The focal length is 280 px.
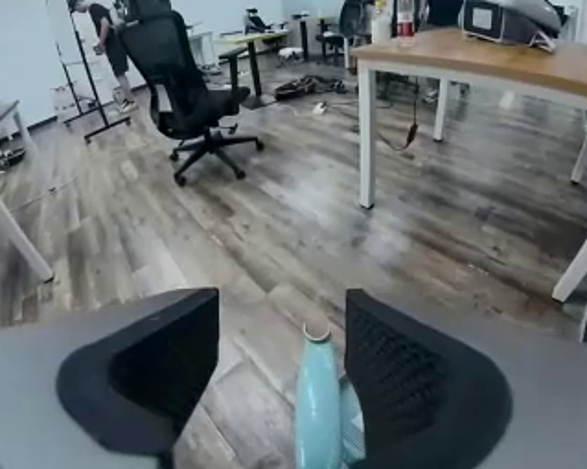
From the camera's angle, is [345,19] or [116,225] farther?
[345,19]

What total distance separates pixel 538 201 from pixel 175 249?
6.173 ft

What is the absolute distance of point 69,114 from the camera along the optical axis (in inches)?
128.11

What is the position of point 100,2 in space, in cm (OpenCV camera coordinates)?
(-317.8, -350.1, 283.8)

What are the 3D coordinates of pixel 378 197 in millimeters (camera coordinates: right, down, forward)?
(446, -182, 1433)

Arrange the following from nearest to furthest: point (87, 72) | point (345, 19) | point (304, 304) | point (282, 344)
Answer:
point (282, 344) → point (304, 304) → point (87, 72) → point (345, 19)

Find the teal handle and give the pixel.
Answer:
(321, 412)

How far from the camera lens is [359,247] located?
1216 millimetres

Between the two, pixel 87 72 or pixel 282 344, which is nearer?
pixel 282 344

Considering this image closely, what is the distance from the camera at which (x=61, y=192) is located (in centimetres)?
182.2

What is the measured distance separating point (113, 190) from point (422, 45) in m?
2.065

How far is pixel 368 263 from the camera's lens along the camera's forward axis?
1.150m

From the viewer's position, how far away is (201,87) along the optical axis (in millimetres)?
1306

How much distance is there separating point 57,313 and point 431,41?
6.586ft

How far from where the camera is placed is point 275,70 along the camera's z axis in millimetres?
3851

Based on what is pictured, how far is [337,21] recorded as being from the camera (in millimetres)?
3775

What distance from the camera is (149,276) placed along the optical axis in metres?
1.210

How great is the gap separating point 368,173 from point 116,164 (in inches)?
80.22
